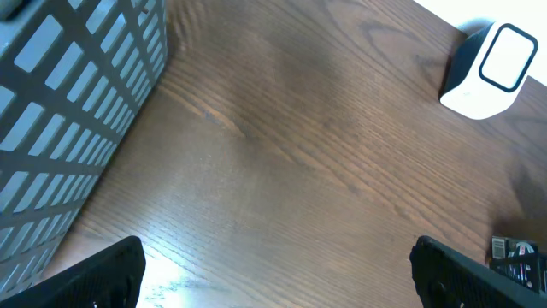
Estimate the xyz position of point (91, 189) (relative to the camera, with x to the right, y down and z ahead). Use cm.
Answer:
(-21.5, 4.1, 32.2)

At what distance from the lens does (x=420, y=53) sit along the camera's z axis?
0.46m

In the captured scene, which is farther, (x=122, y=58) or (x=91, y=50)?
(x=122, y=58)

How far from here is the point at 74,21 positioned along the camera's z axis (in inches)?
5.31

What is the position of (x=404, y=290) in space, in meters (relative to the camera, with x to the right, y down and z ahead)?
(0.185, 0.195, 0.394)

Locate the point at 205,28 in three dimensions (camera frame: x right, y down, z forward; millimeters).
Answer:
(-98, -176, 387)

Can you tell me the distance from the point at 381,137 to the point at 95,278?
16.13 inches

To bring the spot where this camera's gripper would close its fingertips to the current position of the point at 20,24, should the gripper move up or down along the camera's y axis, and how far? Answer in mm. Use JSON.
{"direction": "up", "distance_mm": 84}

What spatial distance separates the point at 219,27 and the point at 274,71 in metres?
0.10

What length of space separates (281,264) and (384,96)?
29.4 cm

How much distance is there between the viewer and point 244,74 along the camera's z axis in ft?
1.28

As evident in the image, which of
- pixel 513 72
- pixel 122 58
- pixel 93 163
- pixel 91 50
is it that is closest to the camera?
pixel 91 50

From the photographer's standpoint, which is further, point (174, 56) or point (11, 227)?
point (174, 56)

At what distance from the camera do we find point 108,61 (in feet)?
0.61

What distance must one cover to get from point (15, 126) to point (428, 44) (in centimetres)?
53.6

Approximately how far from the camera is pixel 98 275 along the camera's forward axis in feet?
0.25

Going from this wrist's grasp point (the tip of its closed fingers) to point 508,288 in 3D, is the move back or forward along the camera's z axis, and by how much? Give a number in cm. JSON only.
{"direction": "back", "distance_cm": 3.3}

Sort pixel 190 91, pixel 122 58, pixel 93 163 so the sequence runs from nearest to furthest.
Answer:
pixel 122 58 < pixel 93 163 < pixel 190 91

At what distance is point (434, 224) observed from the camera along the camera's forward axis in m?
0.42

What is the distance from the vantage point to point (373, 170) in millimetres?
411

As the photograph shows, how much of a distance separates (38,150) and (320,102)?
330 millimetres

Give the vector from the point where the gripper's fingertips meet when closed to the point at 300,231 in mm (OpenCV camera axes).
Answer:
(35, 70, 279)

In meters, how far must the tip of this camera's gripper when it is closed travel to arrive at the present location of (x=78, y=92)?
0.16

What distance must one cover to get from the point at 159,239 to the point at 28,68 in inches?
10.23

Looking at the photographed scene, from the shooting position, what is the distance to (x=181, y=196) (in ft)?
1.14

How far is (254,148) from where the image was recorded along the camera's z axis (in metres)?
0.38

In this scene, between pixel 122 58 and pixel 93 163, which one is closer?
pixel 122 58
